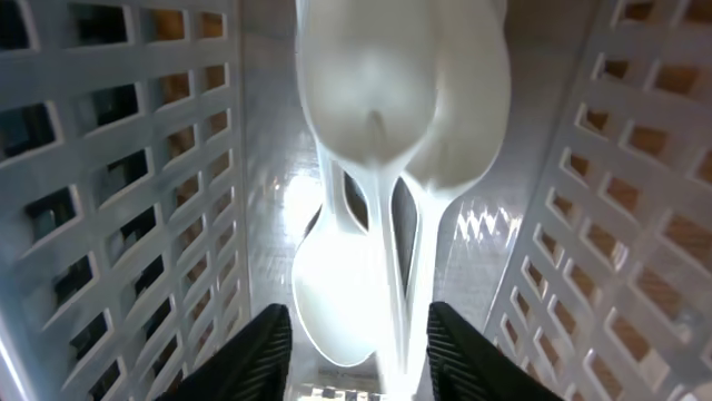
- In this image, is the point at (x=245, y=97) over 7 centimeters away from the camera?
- yes
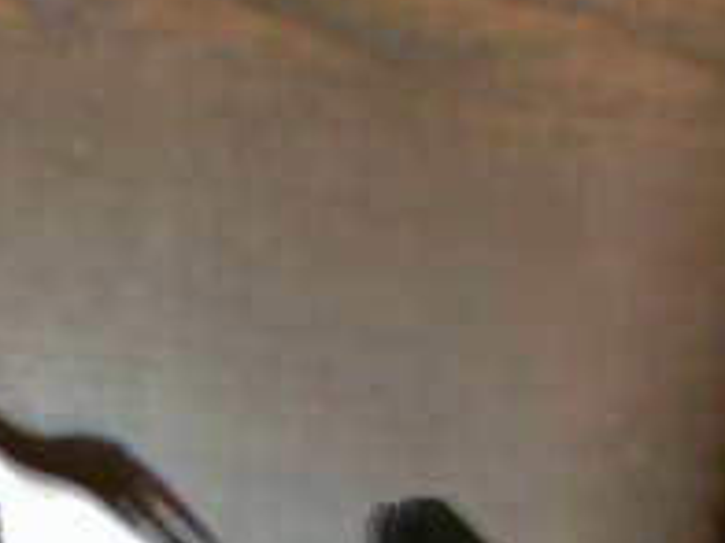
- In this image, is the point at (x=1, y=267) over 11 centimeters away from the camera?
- yes
